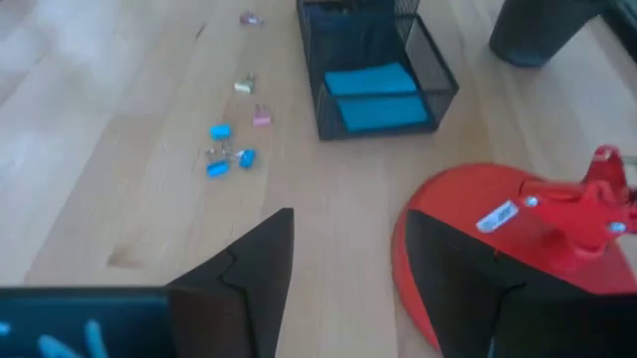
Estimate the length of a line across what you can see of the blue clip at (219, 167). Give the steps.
Physical size ~ 1.8 cm
Edges: (207, 172), (229, 164)
Size in the image = sqrt((229 - 207)**2 + (172 - 164)**2) = 23 px
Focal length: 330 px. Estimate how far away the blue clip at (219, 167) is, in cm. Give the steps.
Distance from the camera = focal length * physical size / size in the image = 330 * 1.8 / 23 = 25.8 cm
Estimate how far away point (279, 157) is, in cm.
26.6
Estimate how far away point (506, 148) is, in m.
0.284
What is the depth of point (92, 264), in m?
0.210
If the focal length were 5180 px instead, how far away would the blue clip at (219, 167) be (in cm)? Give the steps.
Distance from the camera = focal length * physical size / size in the image = 5180 * 1.8 / 23 = 405.4 cm
